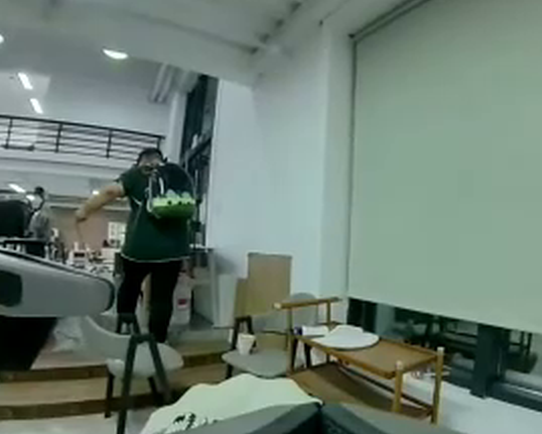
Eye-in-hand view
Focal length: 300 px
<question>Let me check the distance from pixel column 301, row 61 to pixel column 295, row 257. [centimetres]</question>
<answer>~143.4 centimetres</answer>
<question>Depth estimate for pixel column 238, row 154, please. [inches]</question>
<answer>118.1 inches from the camera.</answer>
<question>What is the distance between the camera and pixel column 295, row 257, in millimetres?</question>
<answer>I'd say 1987 millimetres.</answer>
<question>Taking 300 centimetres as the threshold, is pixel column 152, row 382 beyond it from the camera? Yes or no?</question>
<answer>no</answer>
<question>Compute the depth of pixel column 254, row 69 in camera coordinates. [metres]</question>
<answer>It's 2.770 metres away.</answer>
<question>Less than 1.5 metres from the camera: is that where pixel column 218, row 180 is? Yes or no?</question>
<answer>no</answer>
